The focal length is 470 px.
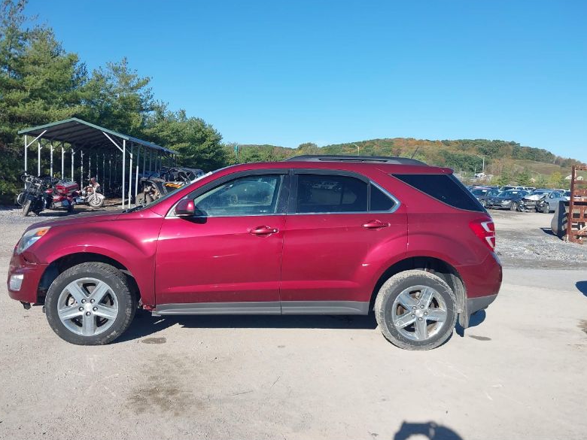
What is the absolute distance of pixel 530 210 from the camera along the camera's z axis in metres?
33.4

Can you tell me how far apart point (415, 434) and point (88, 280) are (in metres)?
3.18

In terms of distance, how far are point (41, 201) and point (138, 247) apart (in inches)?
507

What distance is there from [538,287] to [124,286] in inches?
260

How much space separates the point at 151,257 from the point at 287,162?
65.4 inches

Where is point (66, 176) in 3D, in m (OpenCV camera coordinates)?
(-11.49, -2.21, 24.14)

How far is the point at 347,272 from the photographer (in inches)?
180

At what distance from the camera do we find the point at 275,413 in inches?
135

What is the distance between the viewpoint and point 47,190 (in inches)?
612

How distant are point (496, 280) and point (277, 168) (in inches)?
97.6

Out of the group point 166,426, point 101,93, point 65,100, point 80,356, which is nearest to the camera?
point 166,426

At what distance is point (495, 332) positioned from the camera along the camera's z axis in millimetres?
5350

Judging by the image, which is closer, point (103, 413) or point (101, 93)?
point (103, 413)

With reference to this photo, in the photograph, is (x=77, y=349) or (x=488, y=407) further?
(x=77, y=349)

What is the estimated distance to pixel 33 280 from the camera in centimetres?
461

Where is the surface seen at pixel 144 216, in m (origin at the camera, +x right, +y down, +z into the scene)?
(-1.44, -0.04, 4.60)

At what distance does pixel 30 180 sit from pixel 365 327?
14.1 metres

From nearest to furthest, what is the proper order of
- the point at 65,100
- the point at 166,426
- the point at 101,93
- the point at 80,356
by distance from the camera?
the point at 166,426 < the point at 80,356 < the point at 65,100 < the point at 101,93

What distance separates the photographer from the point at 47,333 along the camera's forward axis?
4.98 m

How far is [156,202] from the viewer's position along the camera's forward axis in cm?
471

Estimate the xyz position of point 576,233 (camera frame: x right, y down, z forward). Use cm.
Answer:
(864, 41, 1436)

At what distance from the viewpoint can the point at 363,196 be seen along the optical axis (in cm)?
475
